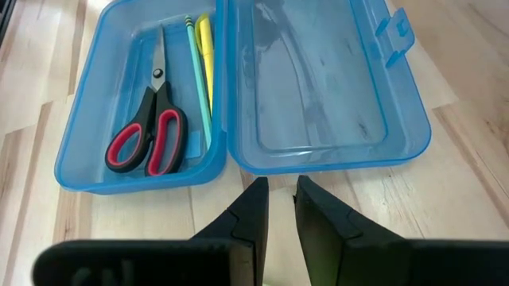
Q: With columns numbered from the right edge, is the column shift that would bring the red-handled scissors at (x=149, y=129) to the centre positive or negative?
A: Negative.
Q: Sweeping your gaze up the frame from its lower edge, which would you notice first, the red-handled scissors at (x=149, y=129) or the yellow marker-like stick at (x=207, y=49)?
A: The red-handled scissors.
